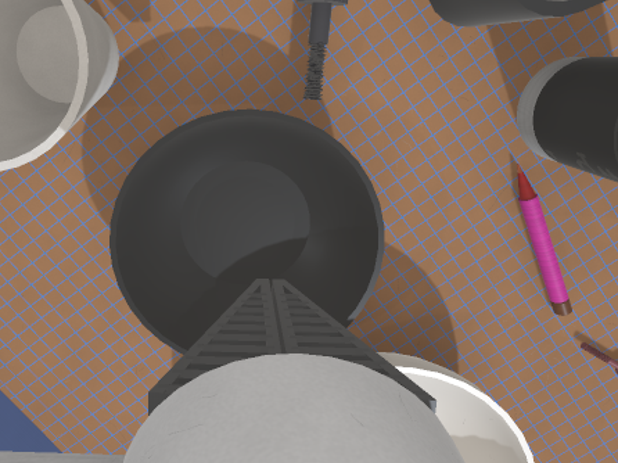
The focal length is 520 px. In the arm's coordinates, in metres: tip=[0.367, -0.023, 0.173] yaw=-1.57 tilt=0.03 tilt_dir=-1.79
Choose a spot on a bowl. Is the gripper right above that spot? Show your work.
Bowl: at (243, 222)
Going straight down, the gripper lands at: (256, 212)
Error right in the image ≈ -0.006 m
Error up in the image ≈ -0.006 m
Image right, in the arm's axes = (cos(yaw), sin(yaw)) = (cos(-1.57), sin(-1.57)) = (0.001, -1.000)
Image up, in the arm's axes = (-sin(yaw), cos(yaw)) = (1.000, 0.001)
Move = error right × image right + error up × image up = -0.006 × (0.001, -1.000) + (-0.006) × (1.000, 0.001) = (-0.006, 0.006) m
New position = tip + move = (0.367, -0.023) + (-0.006, 0.006) = (0.361, -0.017) m
Distance to move = √((-0.006)² + 0.006²) = 0.008 m
Lined up (within 0.02 m)? 0.008 < 0.02, so yes
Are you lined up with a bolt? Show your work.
Bolt: at (319, 28)
Going straight down, the gripper lands at: (256, 212)
Error right in the image ≈ 0.027 m
Error up in the image ≈ 0.094 m
Image right, in the arm's axes = (cos(yaw), sin(yaw)) = (cos(-1.57), sin(-1.57)) = (0.001, -1.000)
Image up, in the arm's axes = (-sin(yaw), cos(yaw)) = (1.000, 0.001)
Move = error right × image right + error up × image up = 0.027 × (0.001, -1.000) + 0.094 × (1.000, 0.001) = (0.094, -0.027) m
New position = tip + move = (0.367, -0.023) + (0.094, -0.027) = (0.461, -0.050) m
Distance to move = √(0.094² + (-0.027)²) = 0.098 m
Lined up (within 0.02 m)? 0.098 ≥ 0.02, so no
